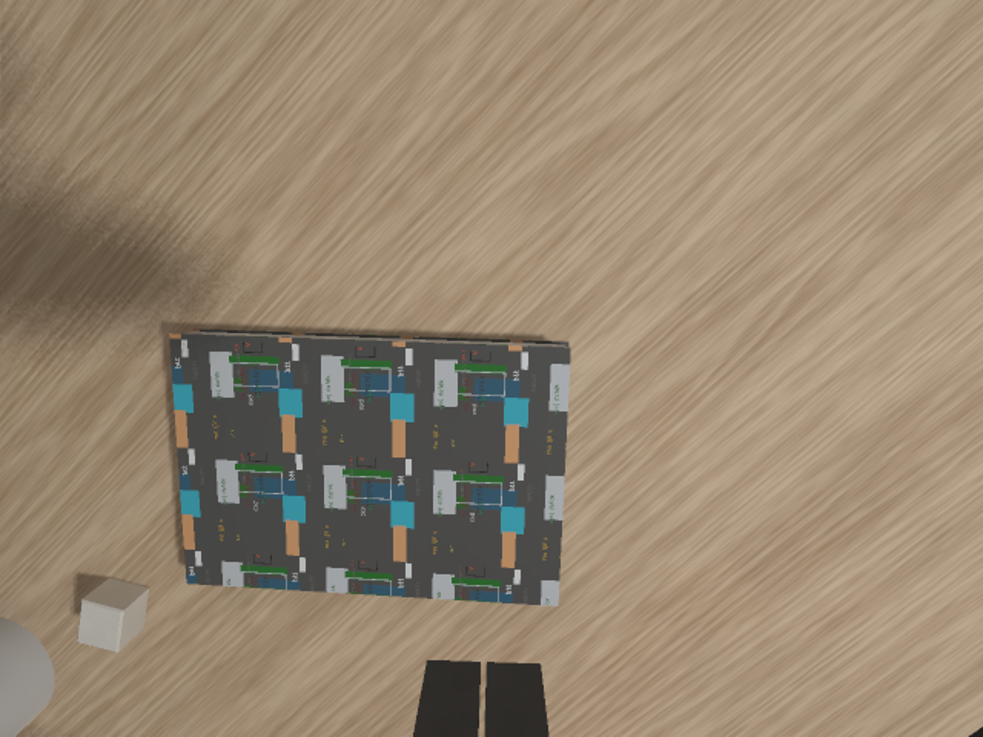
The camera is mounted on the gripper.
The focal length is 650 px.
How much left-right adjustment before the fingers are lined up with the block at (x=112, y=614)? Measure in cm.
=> left by 22.0 cm
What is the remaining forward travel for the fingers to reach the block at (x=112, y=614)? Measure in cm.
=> approximately 24.5 cm
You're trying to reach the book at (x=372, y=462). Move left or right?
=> left
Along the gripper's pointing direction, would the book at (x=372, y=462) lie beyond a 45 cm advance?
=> no
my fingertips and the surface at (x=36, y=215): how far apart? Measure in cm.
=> approximately 38.2 cm
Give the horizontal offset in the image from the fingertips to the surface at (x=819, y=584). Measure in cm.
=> right by 18.8 cm
